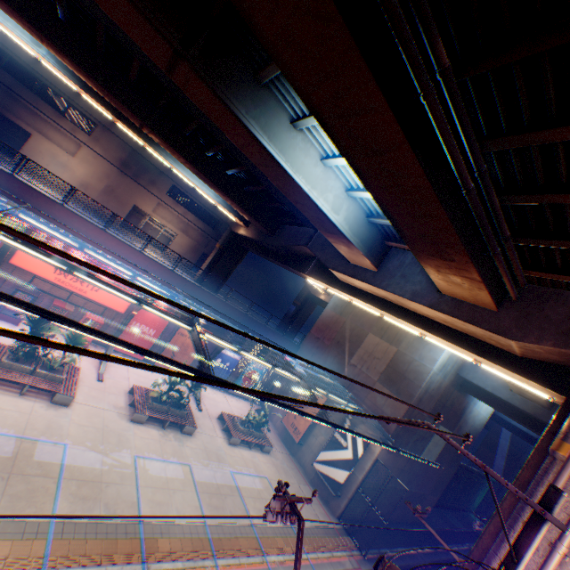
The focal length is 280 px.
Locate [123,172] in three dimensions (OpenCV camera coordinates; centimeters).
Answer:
(-1973, -1375, 3478)

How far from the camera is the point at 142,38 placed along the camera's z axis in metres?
8.36

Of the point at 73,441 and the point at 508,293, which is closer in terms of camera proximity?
the point at 508,293

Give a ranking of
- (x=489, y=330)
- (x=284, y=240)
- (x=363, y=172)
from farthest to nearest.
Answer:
1. (x=284, y=240)
2. (x=489, y=330)
3. (x=363, y=172)

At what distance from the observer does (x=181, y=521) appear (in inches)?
468

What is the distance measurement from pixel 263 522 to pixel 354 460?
298 inches

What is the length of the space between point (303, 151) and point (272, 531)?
59.2 feet

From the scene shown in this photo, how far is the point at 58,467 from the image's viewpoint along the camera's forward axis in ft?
35.1

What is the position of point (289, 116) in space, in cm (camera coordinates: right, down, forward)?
(17, -580, 980)

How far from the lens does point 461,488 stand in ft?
124

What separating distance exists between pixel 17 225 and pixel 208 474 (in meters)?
15.1

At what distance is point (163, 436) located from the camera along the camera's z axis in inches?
621

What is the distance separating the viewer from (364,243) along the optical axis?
523 inches

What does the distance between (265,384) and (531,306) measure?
2368 cm

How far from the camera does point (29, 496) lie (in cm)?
928

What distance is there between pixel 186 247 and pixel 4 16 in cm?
2655

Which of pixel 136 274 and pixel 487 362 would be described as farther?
pixel 136 274

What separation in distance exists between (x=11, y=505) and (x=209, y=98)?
14.1 metres

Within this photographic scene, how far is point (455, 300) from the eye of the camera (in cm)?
1084

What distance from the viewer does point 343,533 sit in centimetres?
1817

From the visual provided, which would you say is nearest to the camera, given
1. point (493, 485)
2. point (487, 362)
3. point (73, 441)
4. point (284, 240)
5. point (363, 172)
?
point (363, 172)

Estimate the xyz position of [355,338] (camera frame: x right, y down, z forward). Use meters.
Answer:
(6.32, 4.81, 25.42)

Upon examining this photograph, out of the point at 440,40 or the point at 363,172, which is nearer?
the point at 440,40
